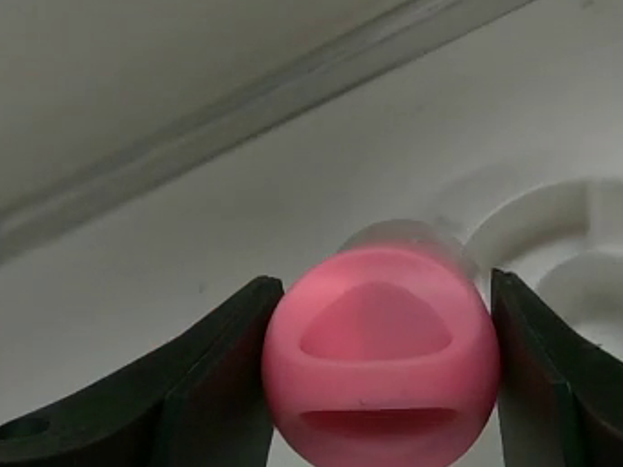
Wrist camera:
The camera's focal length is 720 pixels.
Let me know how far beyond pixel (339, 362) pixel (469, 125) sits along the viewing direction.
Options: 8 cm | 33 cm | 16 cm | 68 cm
33 cm
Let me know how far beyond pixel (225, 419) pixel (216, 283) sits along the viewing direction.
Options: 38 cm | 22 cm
38 cm
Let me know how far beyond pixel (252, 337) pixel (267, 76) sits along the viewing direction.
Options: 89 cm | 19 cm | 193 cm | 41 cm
41 cm
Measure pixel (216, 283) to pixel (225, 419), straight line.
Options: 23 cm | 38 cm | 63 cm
38 cm
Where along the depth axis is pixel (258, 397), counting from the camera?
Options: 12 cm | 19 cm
12 cm
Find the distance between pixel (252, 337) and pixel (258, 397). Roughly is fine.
1 cm
